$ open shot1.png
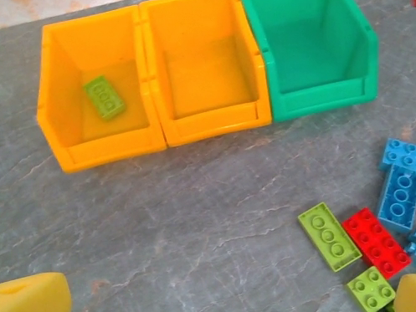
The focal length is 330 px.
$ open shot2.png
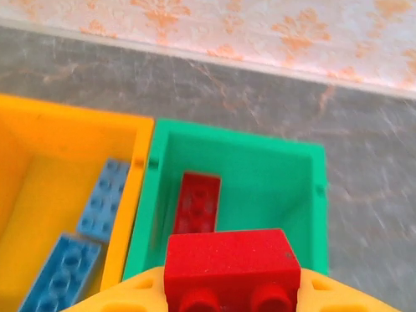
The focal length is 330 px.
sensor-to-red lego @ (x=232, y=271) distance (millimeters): 72
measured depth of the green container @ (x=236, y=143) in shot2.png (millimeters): 227
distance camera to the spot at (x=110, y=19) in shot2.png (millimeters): 357
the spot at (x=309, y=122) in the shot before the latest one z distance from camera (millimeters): 392
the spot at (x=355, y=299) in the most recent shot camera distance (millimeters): 70
